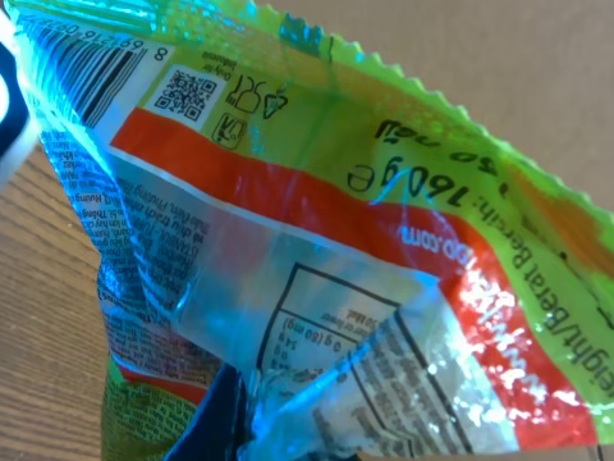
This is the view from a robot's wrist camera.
Which has the lower depth value, the point at (0,384) or the point at (72,366)? The point at (0,384).
Is the point at (67,277) more in the foreground than the point at (0,80)? Reply YES or NO. NO.
how far away is the point at (0,384) from the point at (72,366) 46 mm.
How far off is the point at (0,80) from the point at (59,412)? 191 mm.
